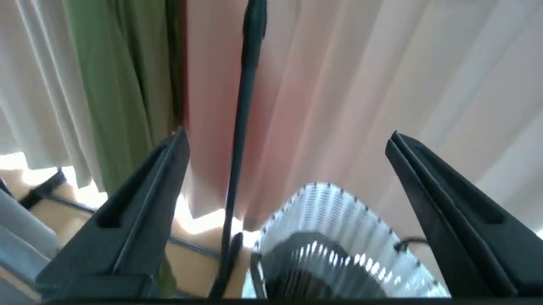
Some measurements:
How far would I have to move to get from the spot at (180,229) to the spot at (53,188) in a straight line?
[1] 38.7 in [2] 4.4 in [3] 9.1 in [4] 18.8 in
4
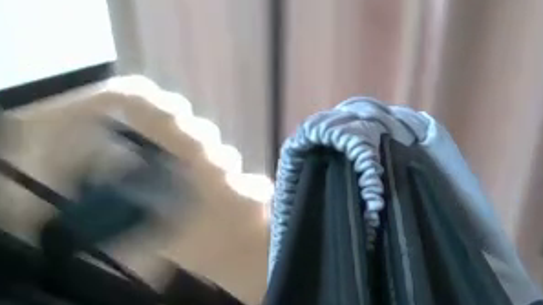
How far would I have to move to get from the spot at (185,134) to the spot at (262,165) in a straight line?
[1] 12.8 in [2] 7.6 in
1
